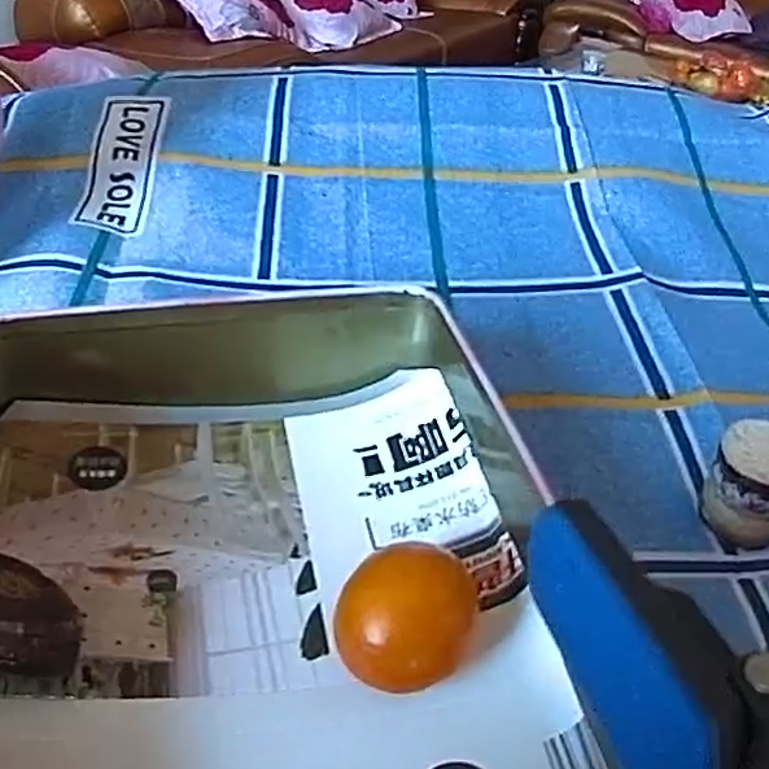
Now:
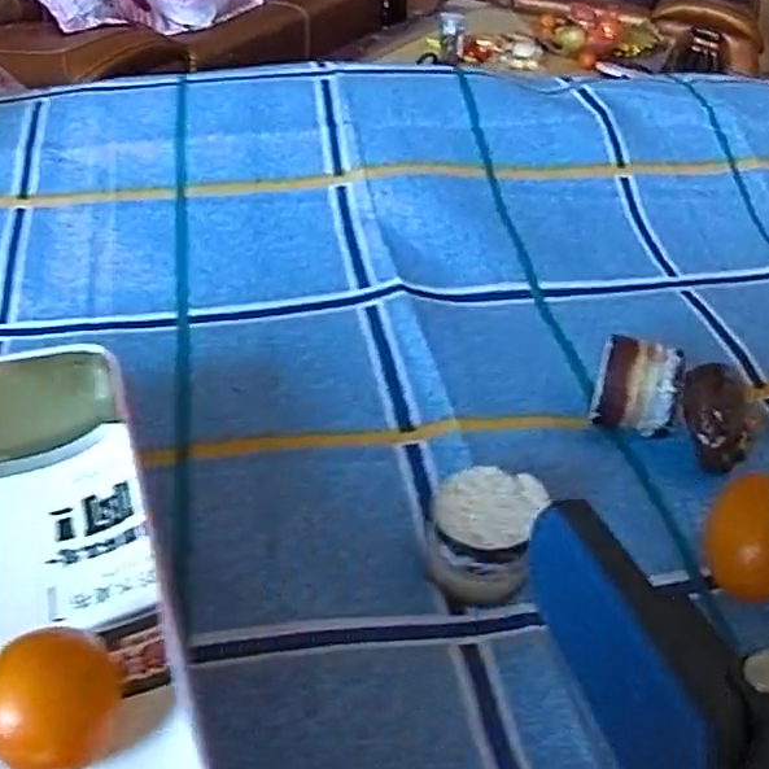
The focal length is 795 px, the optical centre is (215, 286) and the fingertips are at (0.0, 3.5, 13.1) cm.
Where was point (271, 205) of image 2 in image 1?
[512, 194]
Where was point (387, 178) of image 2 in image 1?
[616, 179]
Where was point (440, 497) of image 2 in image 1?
[724, 443]
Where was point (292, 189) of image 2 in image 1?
[530, 182]
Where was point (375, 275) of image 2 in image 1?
[616, 263]
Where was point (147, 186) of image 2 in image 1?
[395, 165]
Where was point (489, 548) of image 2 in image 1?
out of view
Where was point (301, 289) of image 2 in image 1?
[549, 271]
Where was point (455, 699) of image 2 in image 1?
[744, 624]
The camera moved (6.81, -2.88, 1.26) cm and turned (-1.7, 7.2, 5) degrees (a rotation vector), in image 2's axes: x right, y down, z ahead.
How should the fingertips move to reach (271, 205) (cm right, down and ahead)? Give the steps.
Same point in image 1: (512, 194)
Lens distortion: too large to triangulate
Estimated depth ~ 37.4 cm
Right of the camera = (x - centre x) * depth / focal length = (271 - 215) * 37.4 / 795 = 2.6 cm
Down from the camera = (y - centre y) * depth / focal length = (205 - 286) * 37.4 / 795 = -3.8 cm
From the fingertips = (right, down, depth) - fingertips = (2.6, -3.8, 37.4) - (0.0, 3.5, 13.1) = (2.6, -7.3, 24.3) cm
Would closing now pinch that exact spot? no
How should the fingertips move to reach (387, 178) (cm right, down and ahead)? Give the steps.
Same point in image 1: (616, 179)
Lens distortion: too large to triangulate
Estimated depth ~ 37.2 cm
Right of the camera ~ 8.2 cm
Down from the camera ~ -5.2 cm
From the fingertips = (right, down, depth) - fingertips = (8.2, -5.2, 37.2) - (0.0, 3.5, 13.1) = (8.2, -8.7, 24.1) cm
Would closing now pinch that exact spot? no
